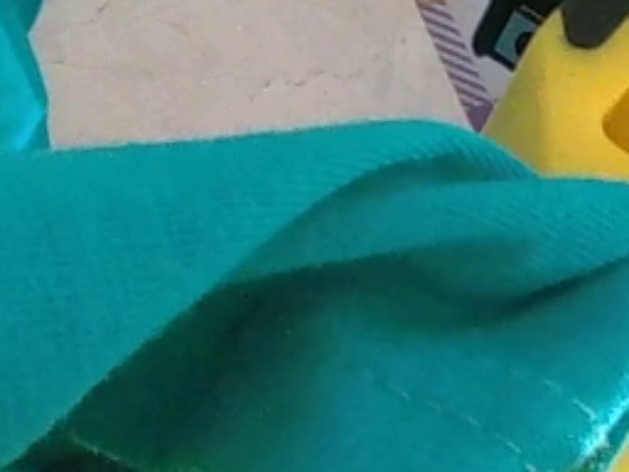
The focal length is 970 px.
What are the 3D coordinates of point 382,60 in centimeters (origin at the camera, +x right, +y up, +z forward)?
(4.3, 11.3, 61.4)

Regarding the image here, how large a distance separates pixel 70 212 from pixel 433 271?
1.16 inches

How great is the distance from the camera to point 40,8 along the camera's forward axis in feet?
1.274

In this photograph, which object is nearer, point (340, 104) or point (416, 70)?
point (340, 104)

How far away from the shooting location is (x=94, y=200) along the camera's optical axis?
2.37 inches

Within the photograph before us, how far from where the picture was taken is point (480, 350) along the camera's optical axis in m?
0.073

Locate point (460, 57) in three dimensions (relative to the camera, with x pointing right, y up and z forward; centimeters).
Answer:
(11.5, 14.2, 76.2)

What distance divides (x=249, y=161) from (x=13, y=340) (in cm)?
1.9

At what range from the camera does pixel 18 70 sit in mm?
345

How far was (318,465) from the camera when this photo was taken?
0.227 ft

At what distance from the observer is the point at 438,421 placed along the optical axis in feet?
0.230

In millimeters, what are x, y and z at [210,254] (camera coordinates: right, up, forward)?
(-7, -1, 61)

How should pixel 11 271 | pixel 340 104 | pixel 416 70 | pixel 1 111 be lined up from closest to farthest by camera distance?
pixel 11 271, pixel 1 111, pixel 340 104, pixel 416 70

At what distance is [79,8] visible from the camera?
0.406 meters

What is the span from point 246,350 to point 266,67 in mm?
443

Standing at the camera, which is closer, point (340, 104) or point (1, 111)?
point (1, 111)

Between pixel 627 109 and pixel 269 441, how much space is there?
51mm

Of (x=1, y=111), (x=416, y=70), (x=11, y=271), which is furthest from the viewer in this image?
(x=416, y=70)

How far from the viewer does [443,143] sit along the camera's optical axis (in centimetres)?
7.4

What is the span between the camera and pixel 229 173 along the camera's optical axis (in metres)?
0.064
